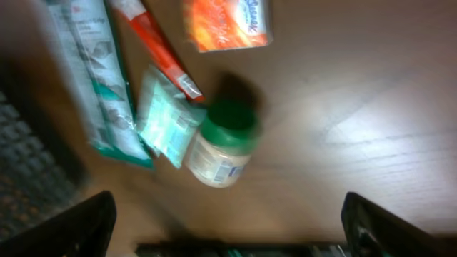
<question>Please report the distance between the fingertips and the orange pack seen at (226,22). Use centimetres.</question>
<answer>16.9</answer>
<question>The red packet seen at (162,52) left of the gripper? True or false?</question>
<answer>true</answer>
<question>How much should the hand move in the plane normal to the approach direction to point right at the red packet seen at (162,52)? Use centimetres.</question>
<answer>left 7.7, up 3.8</answer>
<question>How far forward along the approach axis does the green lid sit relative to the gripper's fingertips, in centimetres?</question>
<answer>13.1</answer>
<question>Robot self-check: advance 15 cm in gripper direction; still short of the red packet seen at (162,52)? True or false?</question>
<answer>true</answer>
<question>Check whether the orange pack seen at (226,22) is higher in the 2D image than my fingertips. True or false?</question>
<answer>true</answer>
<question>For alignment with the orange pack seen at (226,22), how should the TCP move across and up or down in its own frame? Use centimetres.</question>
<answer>left 0.1, up 7.1</answer>
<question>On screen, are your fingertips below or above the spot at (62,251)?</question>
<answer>above</answer>
